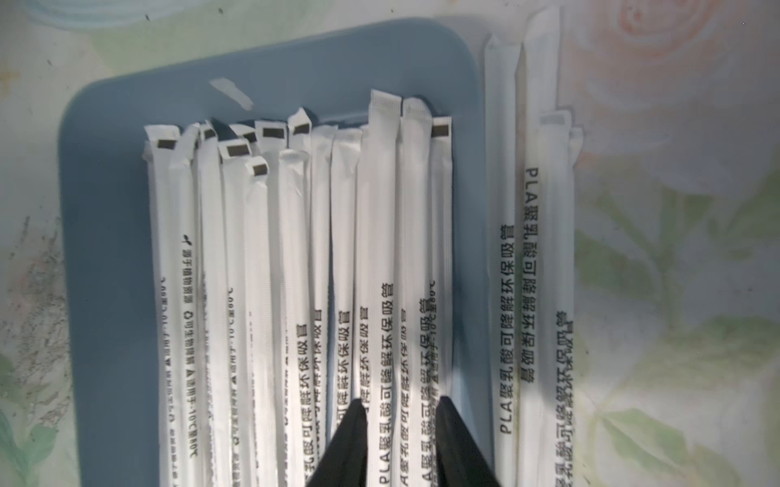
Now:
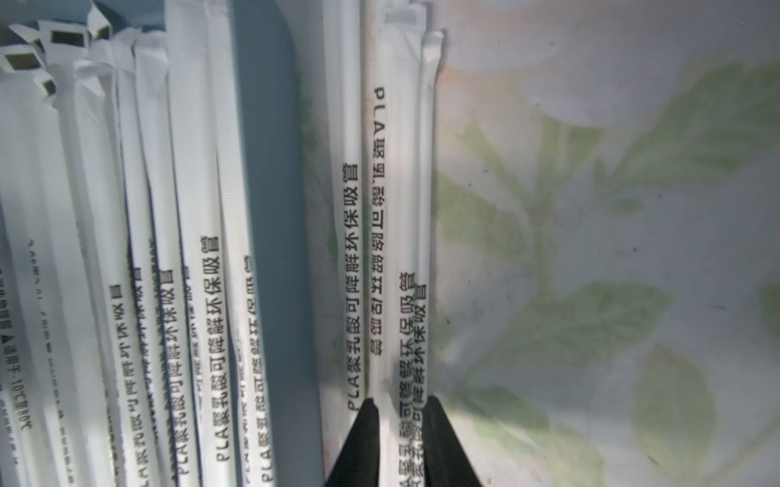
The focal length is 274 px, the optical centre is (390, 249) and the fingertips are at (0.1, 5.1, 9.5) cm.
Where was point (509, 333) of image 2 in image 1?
[643, 362]
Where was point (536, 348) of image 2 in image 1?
[669, 374]
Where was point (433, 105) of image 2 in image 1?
[574, 180]
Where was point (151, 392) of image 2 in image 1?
[318, 419]
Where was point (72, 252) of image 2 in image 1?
[263, 298]
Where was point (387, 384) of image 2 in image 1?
[540, 407]
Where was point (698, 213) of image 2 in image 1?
out of view
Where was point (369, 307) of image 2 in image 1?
[521, 341]
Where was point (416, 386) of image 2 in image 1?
[567, 409]
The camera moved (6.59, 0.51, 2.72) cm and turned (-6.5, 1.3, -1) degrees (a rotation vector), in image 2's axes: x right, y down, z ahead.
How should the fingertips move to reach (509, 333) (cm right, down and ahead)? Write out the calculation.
Match in image 1: (643, 362)
Lens distortion: small
Corrected for the turn = (643, 362) rotated by (6.5, -1.3, 1) degrees = (621, 329)
Shift in x = 621 - 509 = 112 px
Pixels from centre = 621 - 390 = 231 px
Depth = (focal length * move right - pixels from centre * move ahead) / shift = (274 * 6.59 - 231 * 2.72) / 112 = (1805.66 - 628.32) / 112 = 1177.34 / 112 = 10.5 cm
Right of the camera: about 4.5 cm
Down from the camera: about 3.0 cm
From the fingertips = (right, down, depth) - fingertips = (4.5, 3.0, 10.5) - (0.1, 5.1, 9.5) = (4.4, -2.1, 1.0) cm
Between the fingers? no
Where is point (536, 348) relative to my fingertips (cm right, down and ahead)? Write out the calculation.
Match in image 1: (669, 374)
Lens distortion: small
Corrected for the turn = (669, 374) rotated by (6.5, -1.3, 1) degrees = (643, 340)
Shift in x = 643 - 536 = 107 px
Pixels from centre = 643 - 390 = 253 px
Depth = (focal length * move right - pixels from centre * move ahead) / shift = (274 * 6.59 - 253 * 2.72) / 107 = (1805.66 - 688.16) / 107 = 1117.5 / 107 = 10.4 cm
Right of the camera: about 5.5 cm
Down from the camera: about 3.5 cm
From the fingertips = (right, down, depth) - fingertips = (5.5, 3.5, 10.4) - (0.1, 5.1, 9.5) = (5.4, -1.6, 0.9) cm
Between the fingers? no
